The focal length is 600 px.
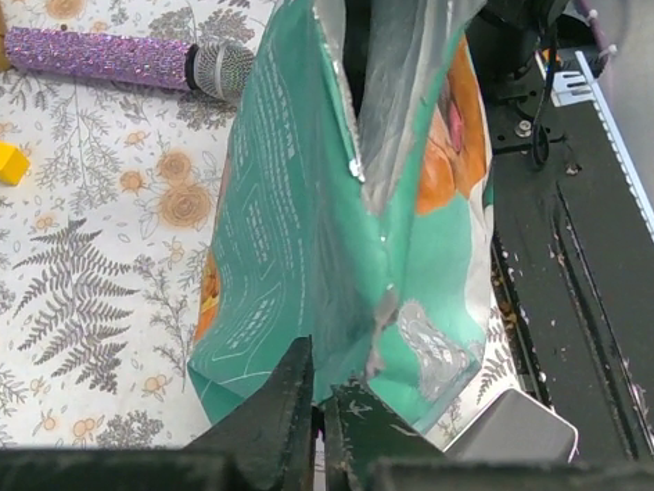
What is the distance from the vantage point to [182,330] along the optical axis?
1.511ft

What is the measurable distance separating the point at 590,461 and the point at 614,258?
158mm

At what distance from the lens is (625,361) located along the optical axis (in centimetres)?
43.0

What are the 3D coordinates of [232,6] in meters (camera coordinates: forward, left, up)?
(0.607, 0.095, 0.238)

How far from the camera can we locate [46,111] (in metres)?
0.56

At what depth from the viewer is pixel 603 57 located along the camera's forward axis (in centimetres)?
55.1

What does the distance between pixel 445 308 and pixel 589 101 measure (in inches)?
15.07

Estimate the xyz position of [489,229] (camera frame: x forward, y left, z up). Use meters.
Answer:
(0.292, -0.080, 0.008)

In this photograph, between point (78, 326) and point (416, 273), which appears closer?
point (416, 273)

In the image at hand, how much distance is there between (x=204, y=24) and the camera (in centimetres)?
59.9

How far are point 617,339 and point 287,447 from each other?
421 mm

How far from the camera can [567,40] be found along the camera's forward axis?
0.57 m

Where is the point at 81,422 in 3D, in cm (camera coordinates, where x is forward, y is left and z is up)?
(43.3, 18.2, -13.1)

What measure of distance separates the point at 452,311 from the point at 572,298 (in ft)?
0.85

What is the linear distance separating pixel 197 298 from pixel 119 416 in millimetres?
105

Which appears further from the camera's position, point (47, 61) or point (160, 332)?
point (47, 61)

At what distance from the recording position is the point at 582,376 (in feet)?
1.41

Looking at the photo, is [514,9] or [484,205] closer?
[484,205]

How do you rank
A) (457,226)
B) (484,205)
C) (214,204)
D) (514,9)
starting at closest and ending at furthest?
1. (457,226)
2. (484,205)
3. (514,9)
4. (214,204)

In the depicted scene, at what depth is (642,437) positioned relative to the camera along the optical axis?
407mm

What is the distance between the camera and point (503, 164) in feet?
1.67

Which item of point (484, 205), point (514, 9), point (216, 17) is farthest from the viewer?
point (216, 17)

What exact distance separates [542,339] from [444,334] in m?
0.25
